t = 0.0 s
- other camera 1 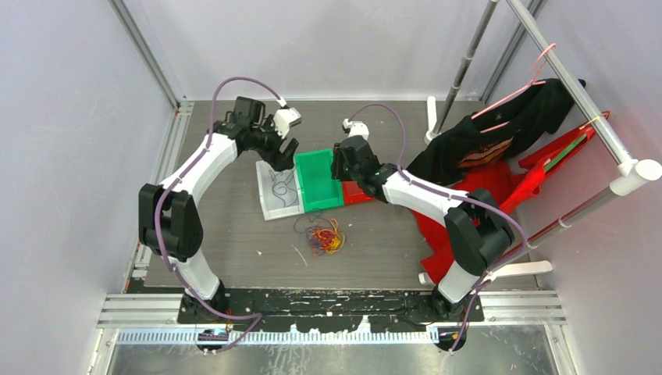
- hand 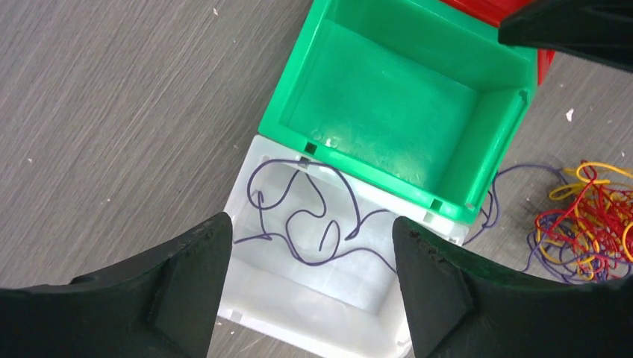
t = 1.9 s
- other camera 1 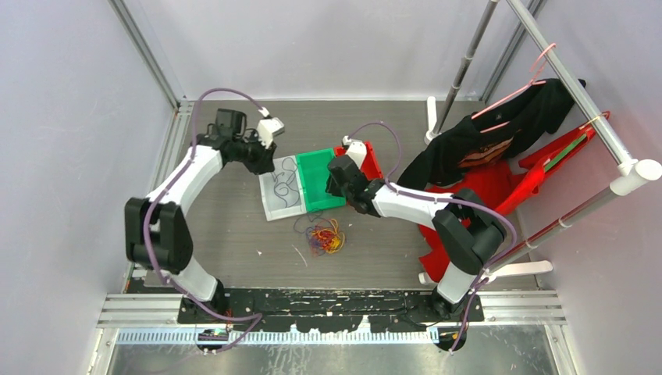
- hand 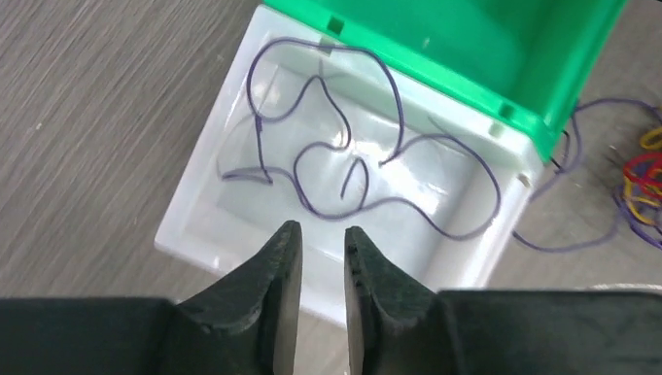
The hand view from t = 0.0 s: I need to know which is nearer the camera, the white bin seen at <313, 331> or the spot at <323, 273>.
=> The white bin seen at <313, 331>
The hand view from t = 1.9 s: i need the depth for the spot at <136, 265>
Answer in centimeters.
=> 27.1 cm
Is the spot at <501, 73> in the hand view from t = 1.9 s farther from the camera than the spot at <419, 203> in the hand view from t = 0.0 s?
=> Yep
